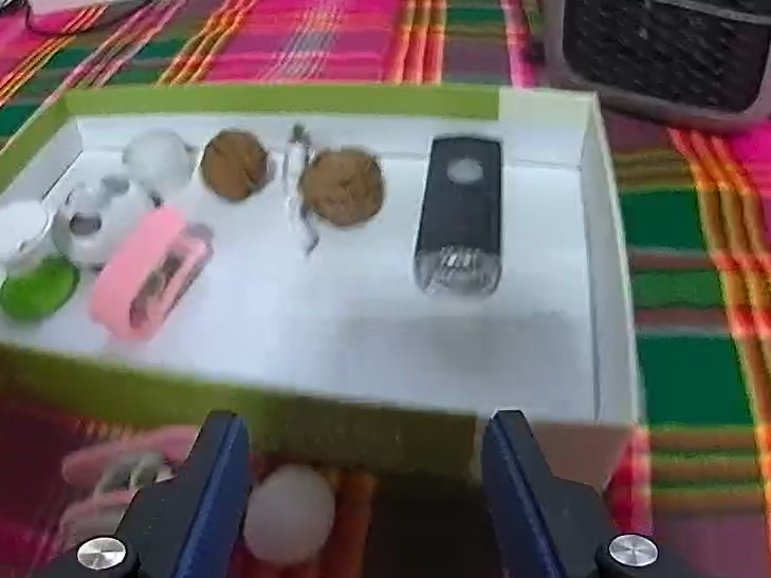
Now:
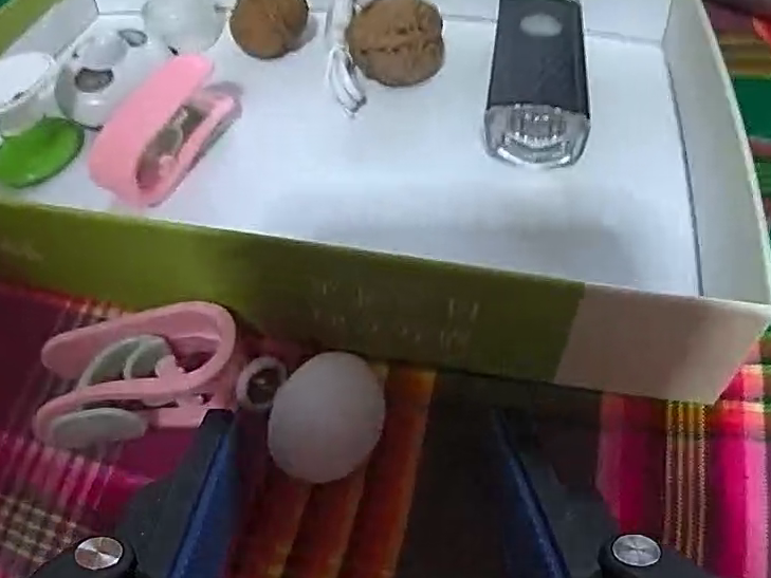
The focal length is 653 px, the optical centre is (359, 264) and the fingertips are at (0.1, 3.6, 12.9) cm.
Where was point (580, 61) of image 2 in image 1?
[497, 204]
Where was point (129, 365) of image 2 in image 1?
[134, 476]
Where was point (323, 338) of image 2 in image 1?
[286, 451]
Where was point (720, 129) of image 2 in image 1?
[612, 262]
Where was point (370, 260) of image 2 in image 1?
[316, 401]
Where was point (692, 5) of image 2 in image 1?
[597, 141]
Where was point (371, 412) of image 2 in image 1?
[325, 510]
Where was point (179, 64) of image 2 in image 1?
[160, 218]
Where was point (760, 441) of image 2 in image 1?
[648, 518]
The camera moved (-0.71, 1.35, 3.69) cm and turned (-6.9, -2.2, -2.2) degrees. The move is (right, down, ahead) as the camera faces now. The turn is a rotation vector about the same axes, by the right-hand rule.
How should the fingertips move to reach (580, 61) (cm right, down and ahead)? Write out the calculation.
Same point in image 1: (497, 204)
Lens distortion: too large to triangulate
Estimated depth ≈ 16.7 cm
Right of the camera ≈ 6.1 cm
Down from the camera ≈ -5.6 cm
Offset = (right, down, depth) - fingertips = (6.1, -5.6, 16.7) - (0.1, 3.6, 12.9) = (6.0, -9.2, 3.8) cm
Between the fingers? no
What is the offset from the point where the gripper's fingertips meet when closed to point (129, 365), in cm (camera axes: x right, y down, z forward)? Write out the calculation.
Same point in image 1: (134, 476)
Lens distortion: too large to triangulate
Estimated depth ≈ 13.0 cm
Right of the camera ≈ -4.8 cm
Down from the camera ≈ 2.1 cm
Offset = (right, down, depth) - fingertips = (-4.8, 2.1, 13.0) - (0.1, 3.6, 12.9) = (-4.9, -1.5, 0.1) cm
Between the fingers? maybe
